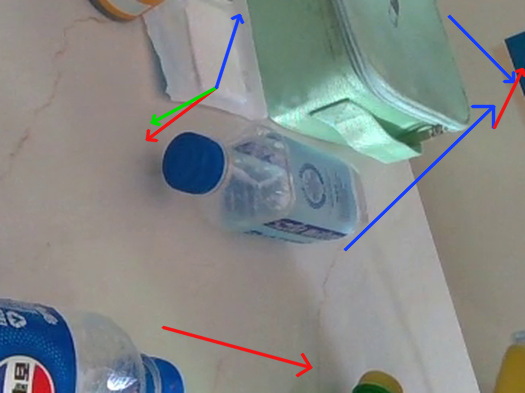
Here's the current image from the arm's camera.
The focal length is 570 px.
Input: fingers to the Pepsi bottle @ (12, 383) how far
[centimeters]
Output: 10.0cm
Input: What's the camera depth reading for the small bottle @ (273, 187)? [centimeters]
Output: 32.2cm
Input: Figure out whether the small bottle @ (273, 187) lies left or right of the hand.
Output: Right
